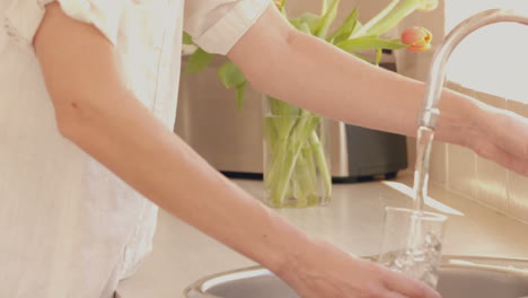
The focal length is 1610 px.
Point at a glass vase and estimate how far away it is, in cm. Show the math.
Position in the image: (295, 156)
Edges: (286, 103), (302, 207)
Apparent size = sqrt((302 - 286)**2 + (207 - 103)**2) = 105 px
Actual size ~ 15.5 cm
Distance = focal length * actual size / apparent size = 1610 * 15.5 / 105 = 237.7 cm
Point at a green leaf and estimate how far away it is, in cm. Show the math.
Position in the image: (370, 44)
Edges: (336, 44), (405, 44)
Apparent size = 405 - 336 = 69 px
Actual size ~ 9.9 cm
Distance = focal length * actual size / apparent size = 1610 * 9.9 / 69 = 231.0 cm
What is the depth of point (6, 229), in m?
1.772
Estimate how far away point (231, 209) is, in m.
1.579
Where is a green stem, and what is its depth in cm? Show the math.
Position in the image: (292, 155)
Edges: (273, 201), (310, 113)
Apparent size = sqrt((310 - 273)**2 + (201 - 113)**2) = 95 px
Actual size ~ 14.1 cm
Distance = focal length * actual size / apparent size = 1610 * 14.1 / 95 = 239.0 cm
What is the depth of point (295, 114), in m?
2.368
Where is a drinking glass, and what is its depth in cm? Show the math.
Position in the image: (413, 243)
Edges: (402, 208), (431, 287)
Apparent size = sqrt((431 - 402)**2 + (287 - 208)**2) = 84 px
Actual size ~ 8.7 cm
Distance = focal length * actual size / apparent size = 1610 * 8.7 / 84 = 166.7 cm
